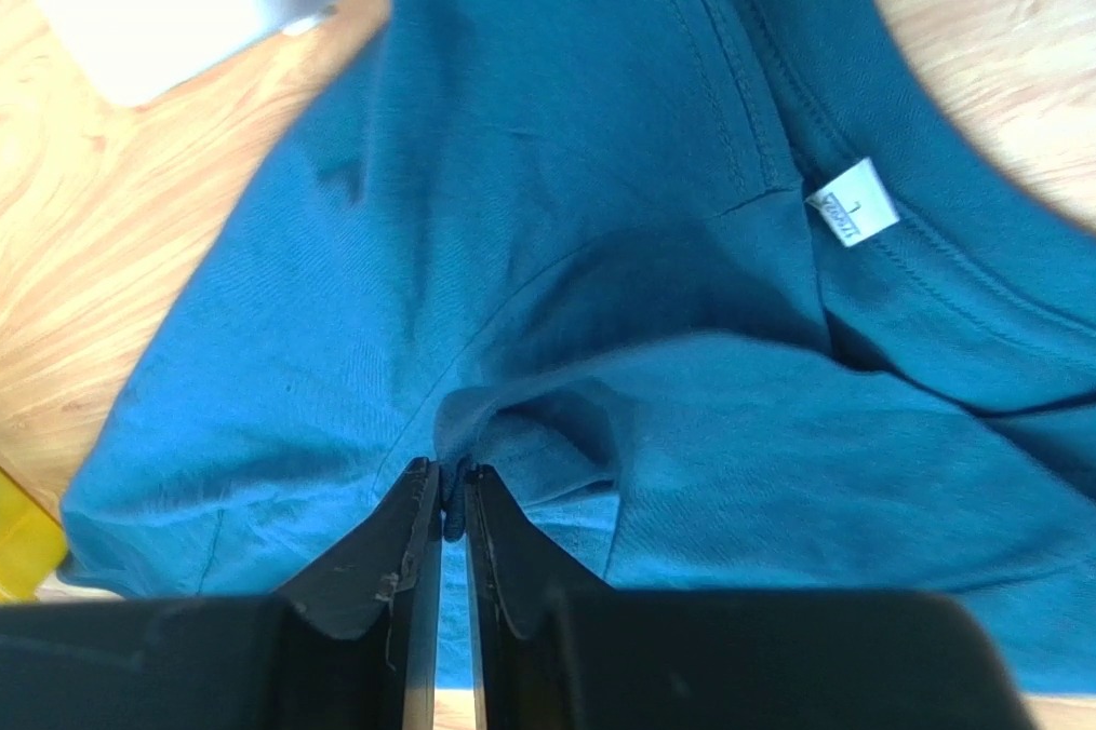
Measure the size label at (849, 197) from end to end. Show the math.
Real size ≈ 1.5 cm
Endpoints: (836, 177), (874, 235)
Apparent size = √((874 − 836)² + (235 − 177)²) = 69 px
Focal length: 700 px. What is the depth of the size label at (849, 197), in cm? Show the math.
Depth = focal length × real size ÷ apparent size = 700 × 1.5 ÷ 69 = 15.2 cm
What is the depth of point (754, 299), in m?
0.167
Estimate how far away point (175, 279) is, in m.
0.275
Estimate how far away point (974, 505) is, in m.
0.172
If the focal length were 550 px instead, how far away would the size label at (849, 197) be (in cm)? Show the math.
Depth = focal length × real size ÷ apparent size = 550 × 1.5 ÷ 69 = 12.0 cm
